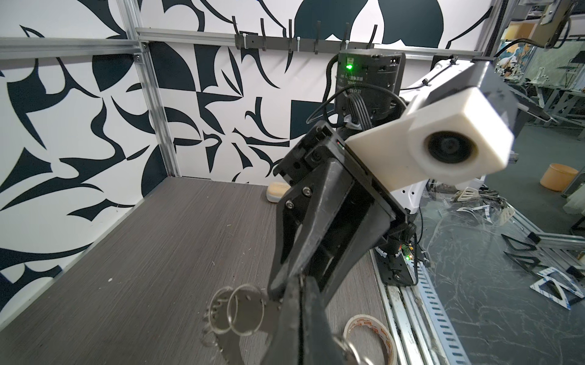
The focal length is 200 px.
**What's the camera's distance to the dark marbled room floor at [474, 284]?
(1) 24.7 cm
(2) 48.3 cm
(3) 12.7 cm
(4) 94.2 cm**
2

**Depth estimate for the point at [322, 130], please.
(1) 14.5 cm
(2) 9.5 cm**
1

**Tell me which of the point at [400, 293] and the point at [219, 107] sits nearer to the lens.
(1) the point at [400, 293]
(2) the point at [219, 107]**
1

**What distance separates the point at [189, 234] from the camera?
(1) 56.2 cm
(2) 113.7 cm**
1

**What's the camera's distance to the point at [430, 111]?
(1) 9.6 cm
(2) 5.5 cm
(3) 3.2 cm**
1

**In this picture, how far from the camera is the point at [101, 71]?
(1) 17.0 cm
(2) 54.0 cm
(3) 25.0 cm
(4) 36.8 cm**
2

